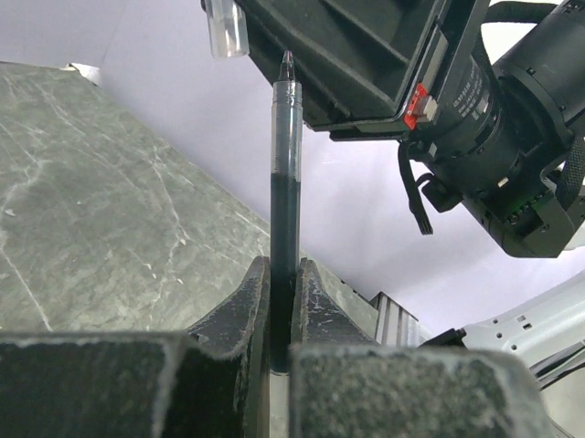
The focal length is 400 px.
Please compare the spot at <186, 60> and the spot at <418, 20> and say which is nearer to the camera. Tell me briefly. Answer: The spot at <418, 20>, it seems.
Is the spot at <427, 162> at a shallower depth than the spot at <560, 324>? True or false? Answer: True
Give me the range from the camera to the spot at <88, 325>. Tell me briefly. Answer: 37.0 centimetres from the camera.
